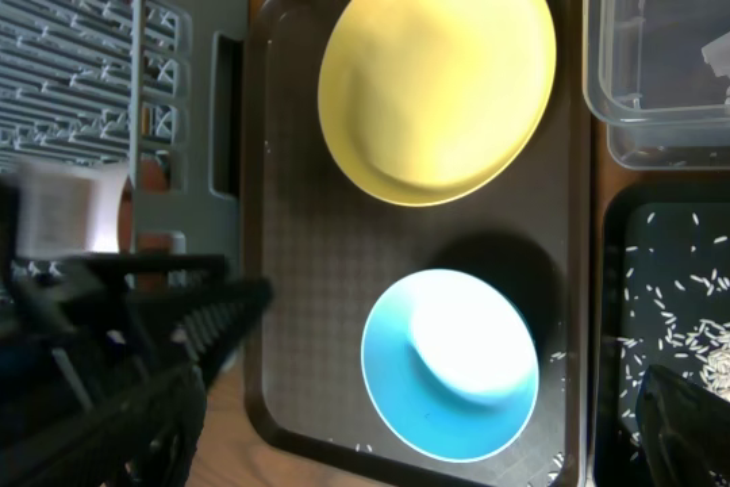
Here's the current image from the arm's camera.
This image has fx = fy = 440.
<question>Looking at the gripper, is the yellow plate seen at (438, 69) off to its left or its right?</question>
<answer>Right, no doubt.</answer>
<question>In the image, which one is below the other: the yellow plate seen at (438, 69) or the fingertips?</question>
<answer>The fingertips appear below the yellow plate seen at (438, 69) in the image.</answer>
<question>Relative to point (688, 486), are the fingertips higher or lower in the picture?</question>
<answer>In the picture, the fingertips appear higher than point (688, 486).</answer>
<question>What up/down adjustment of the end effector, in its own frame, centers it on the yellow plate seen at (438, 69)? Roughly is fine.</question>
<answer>Go 0.05 meters up.</answer>
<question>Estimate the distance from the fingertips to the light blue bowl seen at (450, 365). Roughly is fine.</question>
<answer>The gap is 0.23 meters.</answer>
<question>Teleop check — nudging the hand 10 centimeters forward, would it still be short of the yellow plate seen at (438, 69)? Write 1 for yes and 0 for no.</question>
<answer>1</answer>
